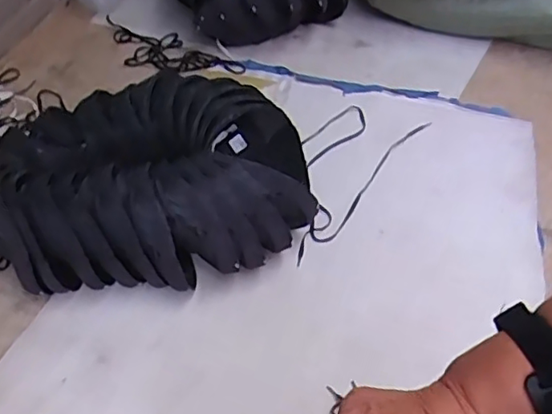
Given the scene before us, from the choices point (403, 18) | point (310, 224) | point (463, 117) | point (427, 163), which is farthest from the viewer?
point (403, 18)

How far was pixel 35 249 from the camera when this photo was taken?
96.5cm

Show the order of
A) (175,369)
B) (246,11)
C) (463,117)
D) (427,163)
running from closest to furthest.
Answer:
1. (175,369)
2. (427,163)
3. (463,117)
4. (246,11)

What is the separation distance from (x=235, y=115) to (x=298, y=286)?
1.089 feet

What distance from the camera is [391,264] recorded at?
1054 millimetres

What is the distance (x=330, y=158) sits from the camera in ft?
4.08

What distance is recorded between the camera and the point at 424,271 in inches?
41.42

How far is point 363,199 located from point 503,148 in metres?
0.38

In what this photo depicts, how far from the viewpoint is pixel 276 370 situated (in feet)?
2.97

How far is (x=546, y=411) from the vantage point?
12.48 inches

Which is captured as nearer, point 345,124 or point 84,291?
point 84,291

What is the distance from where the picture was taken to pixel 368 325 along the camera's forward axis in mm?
996

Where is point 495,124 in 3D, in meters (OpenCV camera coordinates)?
(0.504, -0.189, 1.331)

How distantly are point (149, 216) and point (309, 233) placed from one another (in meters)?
0.30

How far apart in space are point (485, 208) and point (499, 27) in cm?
80.1

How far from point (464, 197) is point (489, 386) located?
85.0cm

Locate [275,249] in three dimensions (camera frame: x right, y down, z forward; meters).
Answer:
(-0.001, 0.073, 0.999)

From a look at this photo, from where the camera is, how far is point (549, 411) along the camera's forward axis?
0.32m

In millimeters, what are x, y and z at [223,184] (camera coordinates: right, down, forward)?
(-88, -37, 962)

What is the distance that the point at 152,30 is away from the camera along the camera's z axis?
5.945 feet

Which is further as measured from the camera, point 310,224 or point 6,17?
point 6,17

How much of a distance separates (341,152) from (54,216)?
60.3 centimetres

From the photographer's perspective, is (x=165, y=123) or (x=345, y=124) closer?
(x=165, y=123)
